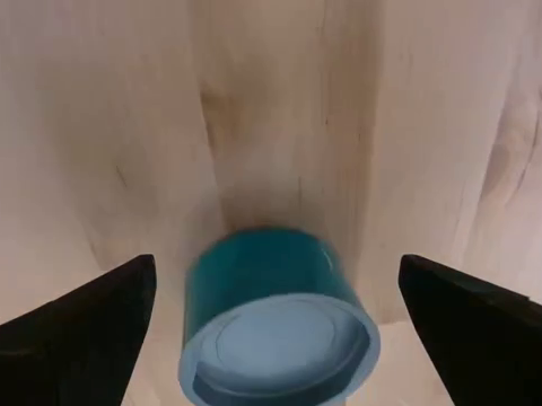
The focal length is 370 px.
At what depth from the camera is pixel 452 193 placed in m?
0.123

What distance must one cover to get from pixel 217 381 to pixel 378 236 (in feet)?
0.227

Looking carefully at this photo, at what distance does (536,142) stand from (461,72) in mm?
39

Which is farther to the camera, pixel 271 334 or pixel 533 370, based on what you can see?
pixel 271 334

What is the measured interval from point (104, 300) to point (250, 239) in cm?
4.9

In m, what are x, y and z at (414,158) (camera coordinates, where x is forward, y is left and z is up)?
(0.114, -0.043, 0.013)

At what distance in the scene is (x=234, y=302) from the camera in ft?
0.290

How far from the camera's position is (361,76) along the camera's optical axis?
3.83 inches

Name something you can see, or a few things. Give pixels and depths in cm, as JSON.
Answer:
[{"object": "lone can", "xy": [278, 314], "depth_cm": 9.8}]

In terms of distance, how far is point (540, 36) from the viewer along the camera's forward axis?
0.331ft

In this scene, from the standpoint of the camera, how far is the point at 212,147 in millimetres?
100

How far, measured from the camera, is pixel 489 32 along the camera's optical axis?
3.85 inches

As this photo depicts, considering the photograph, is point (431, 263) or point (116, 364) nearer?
point (116, 364)

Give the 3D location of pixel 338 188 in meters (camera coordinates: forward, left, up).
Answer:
(0.114, -0.020, 0.004)

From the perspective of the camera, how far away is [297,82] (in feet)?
0.312

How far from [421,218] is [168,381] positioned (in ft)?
0.386

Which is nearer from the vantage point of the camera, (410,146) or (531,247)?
(410,146)

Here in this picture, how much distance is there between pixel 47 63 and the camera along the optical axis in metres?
0.082
